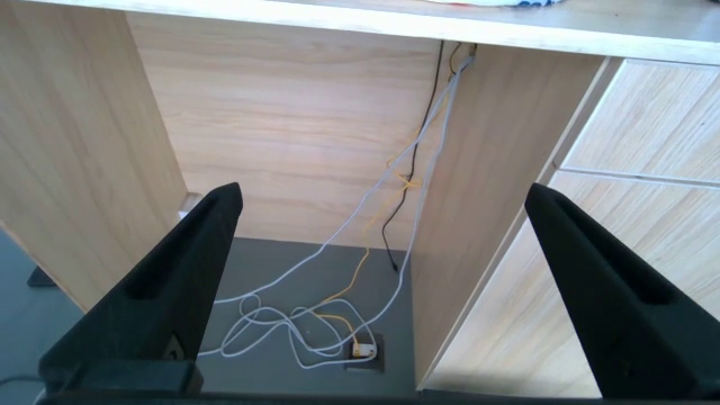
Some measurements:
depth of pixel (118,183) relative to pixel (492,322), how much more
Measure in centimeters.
15.1
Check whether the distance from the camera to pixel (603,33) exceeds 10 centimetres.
Yep
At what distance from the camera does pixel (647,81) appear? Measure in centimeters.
33.0
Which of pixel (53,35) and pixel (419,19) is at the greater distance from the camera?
pixel (53,35)
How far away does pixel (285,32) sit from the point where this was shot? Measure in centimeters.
79.5
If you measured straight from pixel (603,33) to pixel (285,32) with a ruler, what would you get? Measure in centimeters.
64.3
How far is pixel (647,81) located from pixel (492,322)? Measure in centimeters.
45.1
